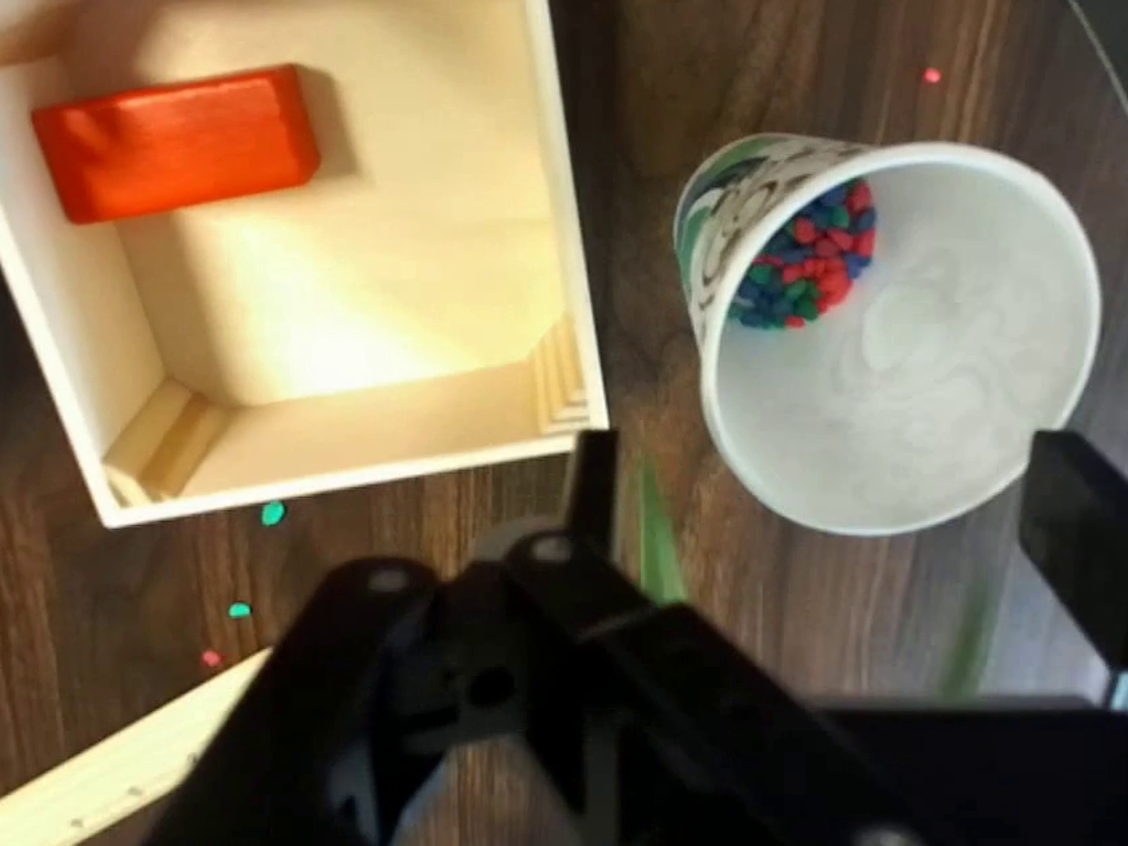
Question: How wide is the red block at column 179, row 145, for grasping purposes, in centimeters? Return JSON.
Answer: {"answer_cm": 3.0}

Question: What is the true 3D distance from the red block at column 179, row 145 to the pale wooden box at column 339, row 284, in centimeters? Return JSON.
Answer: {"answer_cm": 6.4}

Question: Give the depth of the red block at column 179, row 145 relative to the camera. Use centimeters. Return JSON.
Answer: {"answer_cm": 24.9}

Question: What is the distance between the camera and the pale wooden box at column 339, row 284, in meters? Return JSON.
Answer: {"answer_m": 0.299}

